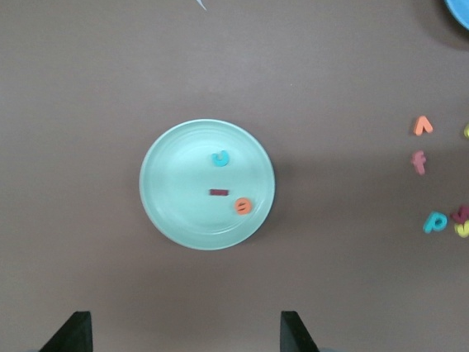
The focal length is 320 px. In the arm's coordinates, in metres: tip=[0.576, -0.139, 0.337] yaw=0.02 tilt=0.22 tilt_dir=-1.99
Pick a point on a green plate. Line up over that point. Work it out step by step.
Green plate: pixel (180, 170)
Spot straight below the gripper: (221, 174)
Offset right in the image ≈ -0.062 m
Offset up in the image ≈ 0.006 m
Image right, in the arm's axes = (cos(yaw), sin(yaw)) = (cos(0.02), sin(0.02)) = (1.000, 0.020)
Image up, in the arm's axes = (-sin(yaw), cos(yaw)) = (-0.020, 1.000)
Move = offset right × image right + offset up × image up = -0.062 × (1.000, 0.020) + 0.006 × (-0.020, 1.000) = (-0.062, 0.005) m
Target = tip + move = (0.576, -0.139) + (-0.062, 0.005) = (0.514, -0.134) m
Length of the move = √((-0.062)² + 0.005²) = 0.062 m
Already lined up (within 0.02 m)? 0.062 ≥ 0.02, so no
